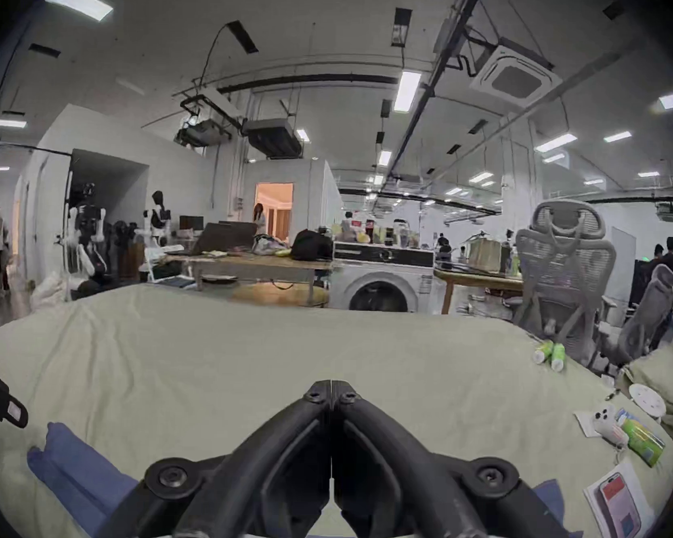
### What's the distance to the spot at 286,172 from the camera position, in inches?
Estimated at 235.6 in.

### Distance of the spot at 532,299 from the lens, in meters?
Roughly 0.833 m from the viewpoint.

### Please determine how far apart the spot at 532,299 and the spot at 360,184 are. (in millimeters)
My estimate is 7621 mm.

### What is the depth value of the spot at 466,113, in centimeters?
Around 522.2 cm.

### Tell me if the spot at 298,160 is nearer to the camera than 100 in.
No.

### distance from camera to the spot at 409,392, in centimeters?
39.7 cm.

